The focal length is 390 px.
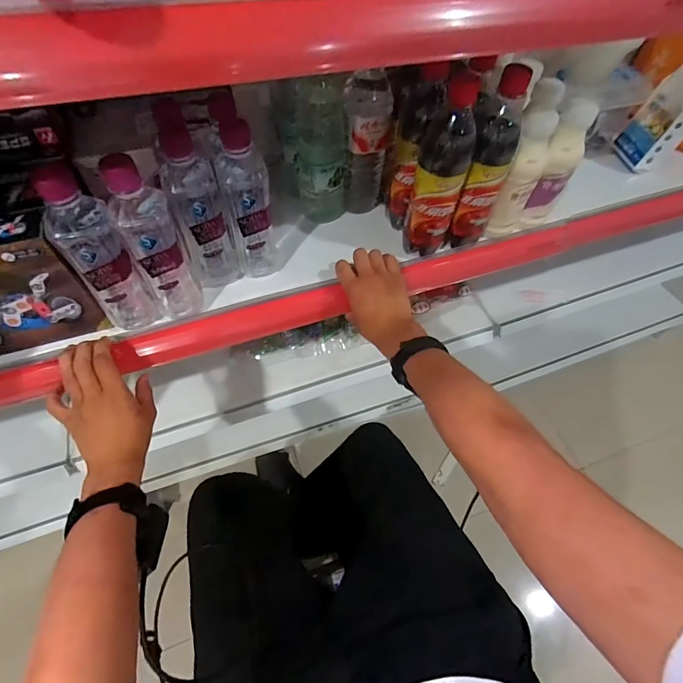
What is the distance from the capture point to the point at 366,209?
622 millimetres

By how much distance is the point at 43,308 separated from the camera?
424 millimetres

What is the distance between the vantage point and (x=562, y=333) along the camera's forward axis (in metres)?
1.297

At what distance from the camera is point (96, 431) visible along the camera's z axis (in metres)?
0.425

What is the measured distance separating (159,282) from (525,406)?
1.392 m

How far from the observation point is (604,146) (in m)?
0.722

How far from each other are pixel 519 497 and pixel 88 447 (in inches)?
16.99

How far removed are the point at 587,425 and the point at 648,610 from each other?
138.2 cm

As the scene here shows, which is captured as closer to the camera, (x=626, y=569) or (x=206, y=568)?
(x=626, y=569)

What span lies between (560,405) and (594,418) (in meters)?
0.108

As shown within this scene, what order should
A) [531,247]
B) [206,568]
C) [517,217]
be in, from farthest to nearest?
1. [531,247]
2. [517,217]
3. [206,568]

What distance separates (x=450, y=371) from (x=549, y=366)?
3.854 ft

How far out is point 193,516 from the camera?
0.566 m

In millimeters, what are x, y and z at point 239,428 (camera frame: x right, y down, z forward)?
(-264, 226, 1002)

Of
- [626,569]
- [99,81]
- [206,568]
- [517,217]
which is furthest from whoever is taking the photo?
[517,217]

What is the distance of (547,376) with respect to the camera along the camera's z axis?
1.390 meters

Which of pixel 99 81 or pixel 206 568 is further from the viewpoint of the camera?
pixel 206 568

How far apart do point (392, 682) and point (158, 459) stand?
73.9 cm

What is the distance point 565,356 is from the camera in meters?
1.318

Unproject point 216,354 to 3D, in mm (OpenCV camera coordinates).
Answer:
(-259, 27, 799)

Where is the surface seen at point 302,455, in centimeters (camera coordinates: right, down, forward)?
(-11.6, 34.3, 116.4)

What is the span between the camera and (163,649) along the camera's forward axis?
532 mm

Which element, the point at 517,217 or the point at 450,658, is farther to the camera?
the point at 517,217
